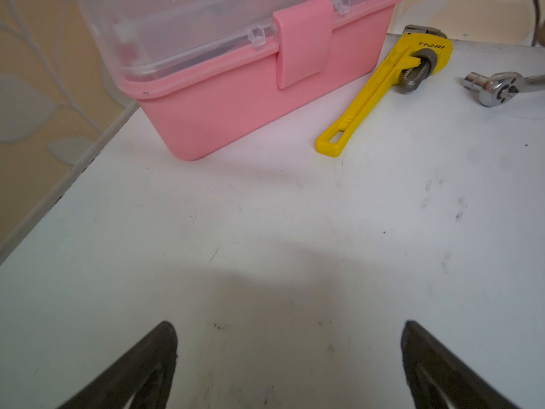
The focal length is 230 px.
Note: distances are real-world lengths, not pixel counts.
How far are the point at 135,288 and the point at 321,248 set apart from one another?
131 mm

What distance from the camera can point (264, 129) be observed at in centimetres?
23.0

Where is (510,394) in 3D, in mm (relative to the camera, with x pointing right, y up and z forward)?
(124, -93, 110)

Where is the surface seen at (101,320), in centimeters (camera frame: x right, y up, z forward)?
(-10.9, -7.0, 15.6)

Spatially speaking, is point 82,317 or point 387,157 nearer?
point 82,317

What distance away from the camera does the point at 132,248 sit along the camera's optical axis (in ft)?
0.591

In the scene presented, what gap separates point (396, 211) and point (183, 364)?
0.172 m

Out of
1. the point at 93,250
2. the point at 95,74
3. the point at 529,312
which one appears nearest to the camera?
the point at 529,312

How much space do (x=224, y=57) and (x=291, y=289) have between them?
0.158 meters

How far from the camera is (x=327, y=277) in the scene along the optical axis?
0.152m

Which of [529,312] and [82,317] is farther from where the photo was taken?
[82,317]

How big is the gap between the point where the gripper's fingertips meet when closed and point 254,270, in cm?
6.9

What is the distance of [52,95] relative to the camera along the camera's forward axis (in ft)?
0.814

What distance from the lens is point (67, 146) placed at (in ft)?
0.896

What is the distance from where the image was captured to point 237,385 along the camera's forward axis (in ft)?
0.425

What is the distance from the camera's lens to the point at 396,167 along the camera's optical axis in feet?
0.624

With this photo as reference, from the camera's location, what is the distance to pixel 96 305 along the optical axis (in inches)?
6.36

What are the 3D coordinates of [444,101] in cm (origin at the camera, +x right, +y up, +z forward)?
(18.3, 10.2, 22.8)

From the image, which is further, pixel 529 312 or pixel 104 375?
pixel 529 312

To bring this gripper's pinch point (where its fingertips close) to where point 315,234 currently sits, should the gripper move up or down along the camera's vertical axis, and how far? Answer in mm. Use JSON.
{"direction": "up", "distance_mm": 30}

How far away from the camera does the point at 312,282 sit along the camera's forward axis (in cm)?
15.3

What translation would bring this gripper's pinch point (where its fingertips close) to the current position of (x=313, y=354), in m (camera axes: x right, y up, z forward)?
(0.017, -0.031, 0.036)

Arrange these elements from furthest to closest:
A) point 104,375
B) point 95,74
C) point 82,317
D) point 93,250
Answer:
point 95,74 > point 93,250 > point 82,317 > point 104,375

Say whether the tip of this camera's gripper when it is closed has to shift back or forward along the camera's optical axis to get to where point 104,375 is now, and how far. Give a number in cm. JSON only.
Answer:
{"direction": "back", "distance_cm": 2.5}

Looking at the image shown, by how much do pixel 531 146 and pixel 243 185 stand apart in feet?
0.854

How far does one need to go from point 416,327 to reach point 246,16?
19.9cm

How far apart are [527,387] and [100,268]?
0.882 ft
